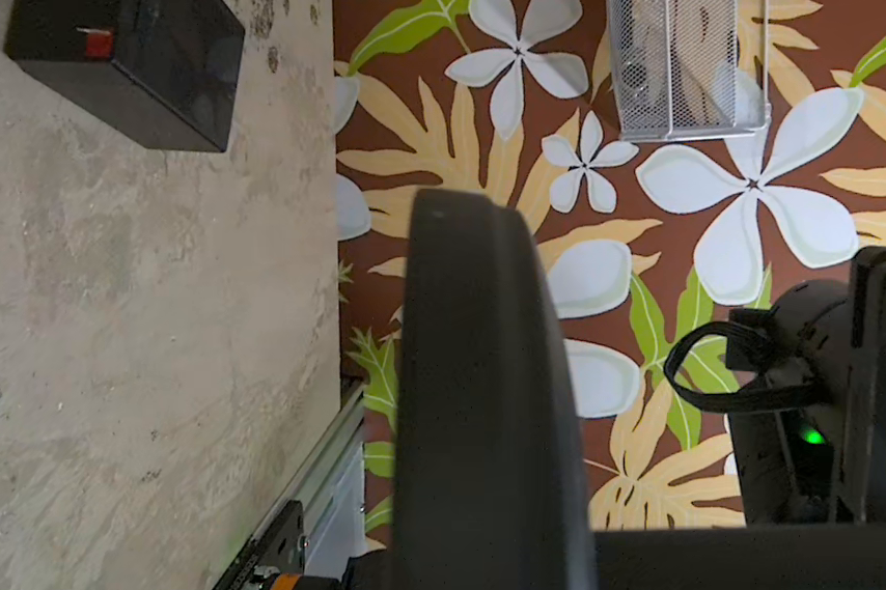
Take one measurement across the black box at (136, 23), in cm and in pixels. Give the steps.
Real size ≈ 10.4 cm
Edges: (15, 3), (243, 41)
Size in pixels = √((243 − 15)² + (41 − 3)²) = 231 px
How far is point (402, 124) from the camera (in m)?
0.739
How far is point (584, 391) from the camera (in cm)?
76.4
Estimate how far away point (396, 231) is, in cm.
76.0
